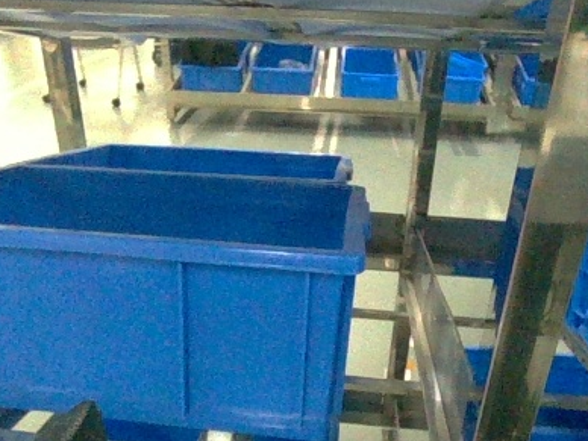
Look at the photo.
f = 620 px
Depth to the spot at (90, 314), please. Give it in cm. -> 49.5
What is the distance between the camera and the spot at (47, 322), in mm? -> 503
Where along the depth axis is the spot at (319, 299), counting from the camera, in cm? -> 46.6
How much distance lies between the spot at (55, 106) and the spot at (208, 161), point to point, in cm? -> 28.5
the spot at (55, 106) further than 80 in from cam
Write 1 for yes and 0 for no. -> 0
